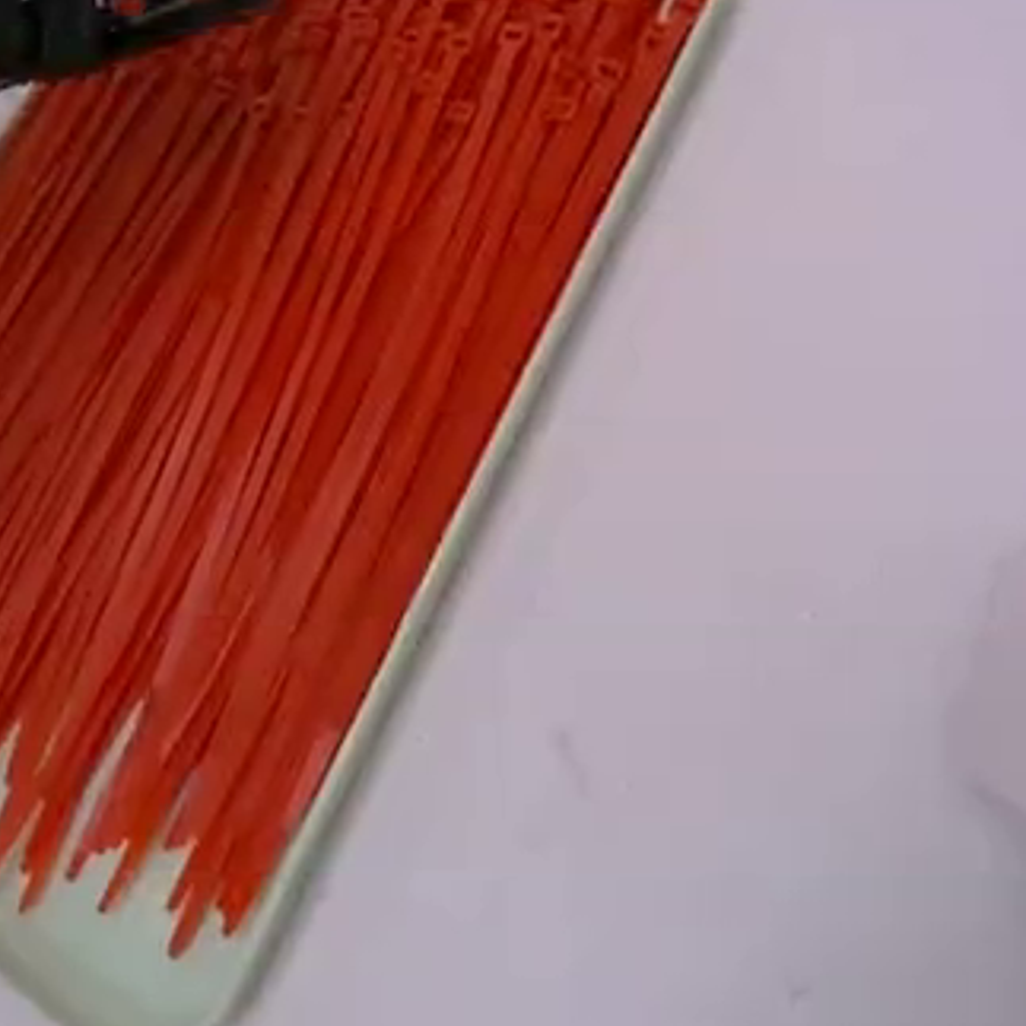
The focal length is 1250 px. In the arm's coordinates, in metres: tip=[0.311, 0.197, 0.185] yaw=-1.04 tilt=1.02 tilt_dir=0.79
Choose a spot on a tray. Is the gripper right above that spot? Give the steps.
Tray: pixel (93, 970)
Where the gripper would land: (852, 948)
Offset right in the picture ≈ -0.198 m
Offset up in the picture ≈ -0.001 m
Picture right, in the arm's axes = (cos(yaw), sin(yaw)) = (cos(-1.04), sin(-1.04)) = (0.506, -0.862)
Picture up, in the arm's axes = (-sin(yaw), cos(yaw)) = (0.862, 0.506)
Move = offset right · picture right + offset up · picture up = -0.198 · (0.506, -0.862) + (-0.001) · (0.862, 0.506) = (-0.101, 0.170) m
New position = tip + move = (0.311, 0.197) + (-0.101, 0.170) = (0.210, 0.367) m
Length of the move = √((-0.101)² + 0.170²) = 0.198 m
Lined up (within 0.02 m)? 0.198 ≥ 0.02, so no
